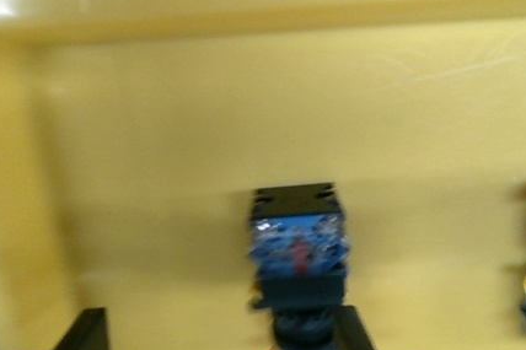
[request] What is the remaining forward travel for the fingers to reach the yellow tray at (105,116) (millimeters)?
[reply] Approximately 45 mm
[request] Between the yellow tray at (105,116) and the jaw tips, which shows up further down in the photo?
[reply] The jaw tips
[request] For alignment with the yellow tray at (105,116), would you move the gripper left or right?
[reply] Left
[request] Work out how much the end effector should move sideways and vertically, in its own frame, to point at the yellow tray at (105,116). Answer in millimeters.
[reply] Left 50 mm; up 69 mm
